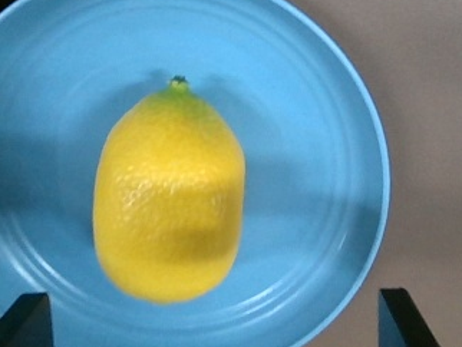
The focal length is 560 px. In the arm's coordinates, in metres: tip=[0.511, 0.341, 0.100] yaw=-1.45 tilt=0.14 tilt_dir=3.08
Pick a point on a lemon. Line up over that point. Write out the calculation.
Lemon: at (171, 171)
Where the gripper would land: (225, 225)
Offset right in the image: about -0.019 m
Offset up in the image: about 0.023 m
Image right, in the arm's axes = (cos(yaw), sin(yaw)) = (cos(-1.45), sin(-1.45)) = (0.121, -0.993)
Image up, in the arm's axes = (-sin(yaw), cos(yaw)) = (0.993, 0.121)
Move = offset right * image right + offset up * image up = -0.019 * (0.121, -0.993) + 0.023 * (0.993, 0.121) = (0.021, 0.022) m
New position = tip + move = (0.511, 0.341) + (0.021, 0.022) = (0.532, 0.363) m
Length of the move = sqrt(0.021^2 + 0.022^2) = 0.030 m
Lined up before the move (within 0.02 m)? 0.030 >= 0.02, so no
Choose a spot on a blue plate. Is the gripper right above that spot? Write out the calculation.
Blue plate: at (38, 92)
Where the gripper would land: (225, 225)
Offset right in the image: about -0.084 m
Offset up in the image: about 0.040 m
Image right, in the arm's axes = (cos(yaw), sin(yaw)) = (cos(-1.45), sin(-1.45)) = (0.121, -0.993)
Image up, in the arm's axes = (-sin(yaw), cos(yaw)) = (0.993, 0.121)
Move = offset right * image right + offset up * image up = -0.084 * (0.121, -0.993) + 0.040 * (0.993, 0.121) = (0.030, 0.088) m
New position = tip + move = (0.511, 0.341) + (0.030, 0.088) = (0.541, 0.429) m
Length of the move = sqrt(0.030^2 + 0.088^2) = 0.093 m
Lined up (within 0.02 m)? 0.093 >= 0.02, so no
